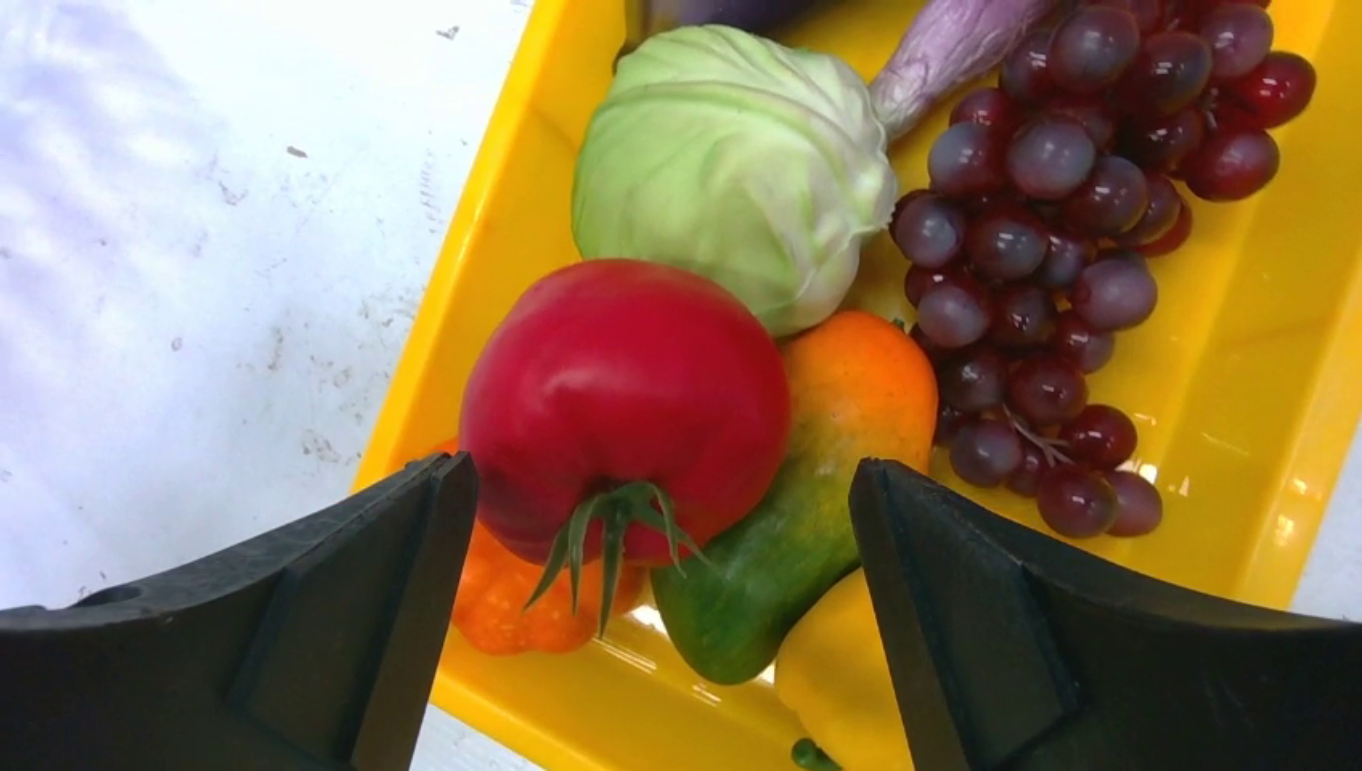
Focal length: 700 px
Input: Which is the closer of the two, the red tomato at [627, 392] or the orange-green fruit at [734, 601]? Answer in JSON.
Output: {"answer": "red tomato"}
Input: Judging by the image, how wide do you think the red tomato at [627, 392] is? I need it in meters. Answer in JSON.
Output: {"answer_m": 0.076}
